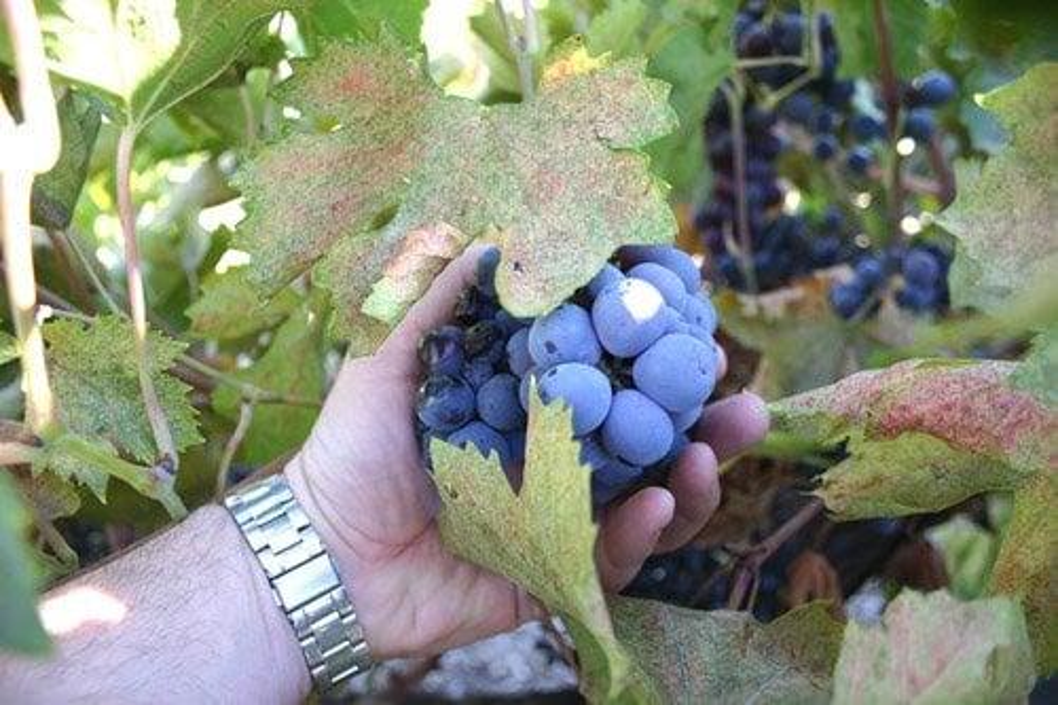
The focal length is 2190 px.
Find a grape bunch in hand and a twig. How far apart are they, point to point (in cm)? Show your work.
Grape bunch in hand: pixel (580, 365), depth ≈ 59.2 cm
Twig: pixel (138, 305), depth ≈ 60.6 cm
Difference in the image plane ≈ 12.3 cm
Depth difference = 60.6 - 59.2 = 1.4 cm
Distance = √(difference in the image plane² + depth difference²) = √(12.3² + 1.4²) = 12.4 cm
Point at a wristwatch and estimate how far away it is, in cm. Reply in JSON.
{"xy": [301, 581], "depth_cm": 67.5}
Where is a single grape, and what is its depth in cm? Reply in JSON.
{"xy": [678, 371], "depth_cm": 59.6}
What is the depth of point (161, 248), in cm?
89.1
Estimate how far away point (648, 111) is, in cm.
58.5
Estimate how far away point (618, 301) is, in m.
0.595
